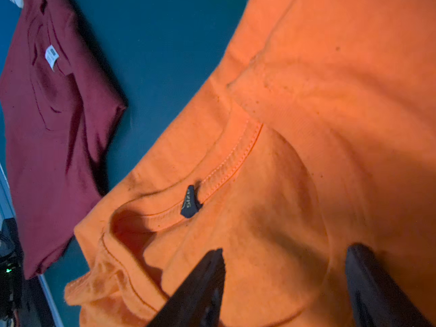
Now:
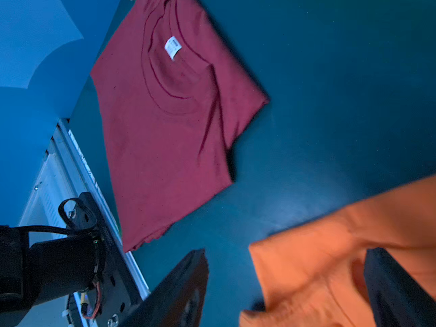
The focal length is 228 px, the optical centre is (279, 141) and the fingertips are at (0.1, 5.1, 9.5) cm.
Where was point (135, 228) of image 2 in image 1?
[31, 253]
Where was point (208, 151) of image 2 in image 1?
[73, 168]
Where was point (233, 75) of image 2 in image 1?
[88, 83]
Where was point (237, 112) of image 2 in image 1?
[93, 123]
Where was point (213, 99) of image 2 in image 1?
[74, 111]
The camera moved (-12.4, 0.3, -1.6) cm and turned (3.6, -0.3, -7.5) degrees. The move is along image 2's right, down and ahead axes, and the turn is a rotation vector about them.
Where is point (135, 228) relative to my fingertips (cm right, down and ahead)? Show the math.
Match in image 1: (31, 253)
Lens distortion: small
Without the rotation = (31, 253) rotated by (-3.6, 0.3, 7.5) degrees = (13, 236)
Disparity in x = 13 − 135 = -122 px
Pixels from centre = 13 − 279 = -266 px
Depth = (focal length × move right − pixels from centre × move ahead) ÷ disparity = (228 × (-12.4) − (-266) × (-1.6)) ÷ (-122) = (-2827.2 − 425.6) ÷ (-122) = -3252.8 ÷ (-122) = 26.7 cm
Right of the camera ≈ -16.9 cm
Down from the camera ≈ 9.5 cm
Offset = (right, down, depth) − fingertips = (-16.9, 9.5, 26.7) − (0.1, 5.1, 9.5) = (-17.0, 4.4, 17.2) cm
Between the fingers? no
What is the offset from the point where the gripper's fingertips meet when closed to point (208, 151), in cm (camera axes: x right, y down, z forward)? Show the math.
Match in image 1: (73, 168)
Lens distortion: small
Without the rotation = (73, 168) rotated by (-3.6, 0.3, 7.5) degrees = (71, 155)
Disparity in x = 71 − 208 = -137 px
Pixels from centre = 71 − 279 = -208 px
Depth = (focal length × move right − pixels from centre × move ahead) ÷ disparity = (228 × (-12.4) − (-208) × (-1.6)) ÷ (-137) = (-2827.2 − 332.8) ÷ (-137) = -3160 ÷ (-137) = 23.1 cm
Right of the camera = (x − centre x) × depth ÷ focal length = (208 − 279) × 23.1 ÷ 228 = -7.2 cm
Down from the camera = (y − centre y) × depth ÷ focal length = (151 − 141) × 23.1 ÷ 228 = 1.0 cm
Offset = (right, down, depth) − fingertips = (-7.2, 1.0, 23.1) − (0.1, 5.1, 9.5) = (-7.3, -4.1, 13.6) cm
Between the fingers? no
